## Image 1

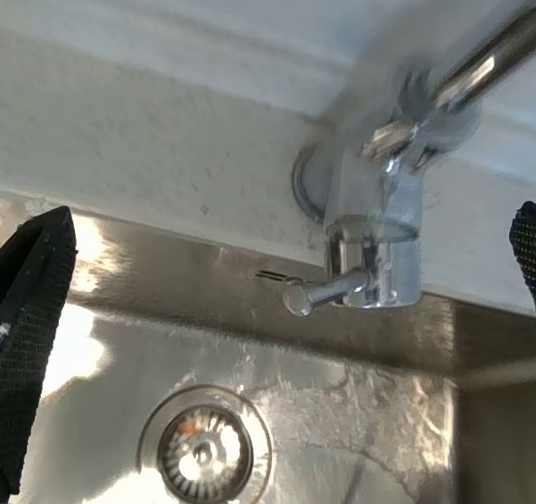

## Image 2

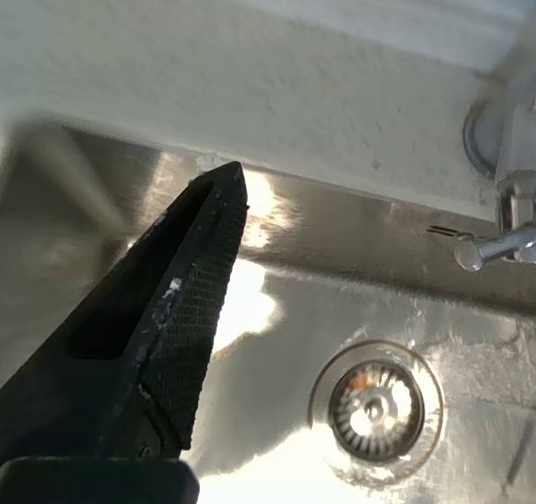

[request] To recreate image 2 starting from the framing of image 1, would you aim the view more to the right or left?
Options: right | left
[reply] left
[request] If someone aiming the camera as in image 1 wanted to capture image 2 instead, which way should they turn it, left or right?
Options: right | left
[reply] left
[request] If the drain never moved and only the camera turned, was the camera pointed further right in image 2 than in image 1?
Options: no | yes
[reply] no
